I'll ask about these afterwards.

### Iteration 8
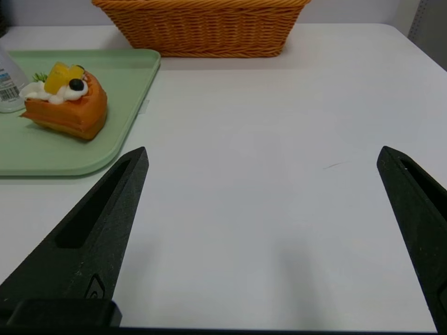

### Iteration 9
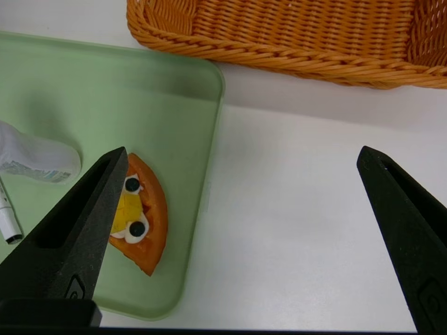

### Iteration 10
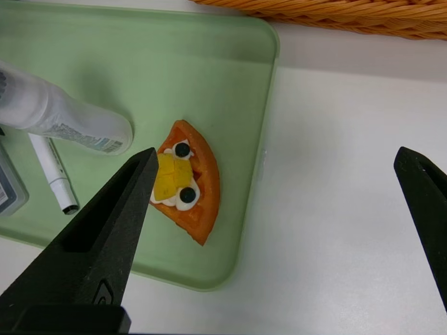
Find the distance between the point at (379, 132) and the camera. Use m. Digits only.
0.276
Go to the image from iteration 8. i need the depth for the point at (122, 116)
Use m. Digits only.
0.338
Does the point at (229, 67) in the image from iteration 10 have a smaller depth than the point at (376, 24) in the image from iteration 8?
Yes.
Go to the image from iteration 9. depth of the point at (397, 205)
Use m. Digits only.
0.092
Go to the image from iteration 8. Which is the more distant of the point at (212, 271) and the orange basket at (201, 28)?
orange basket at (201, 28)
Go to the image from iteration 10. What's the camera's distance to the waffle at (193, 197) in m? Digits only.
0.263
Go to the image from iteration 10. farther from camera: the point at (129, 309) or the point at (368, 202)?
point at (129, 309)
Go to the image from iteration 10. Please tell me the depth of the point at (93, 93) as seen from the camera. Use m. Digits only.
0.359
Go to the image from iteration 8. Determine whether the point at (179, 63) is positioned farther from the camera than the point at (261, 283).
Yes.
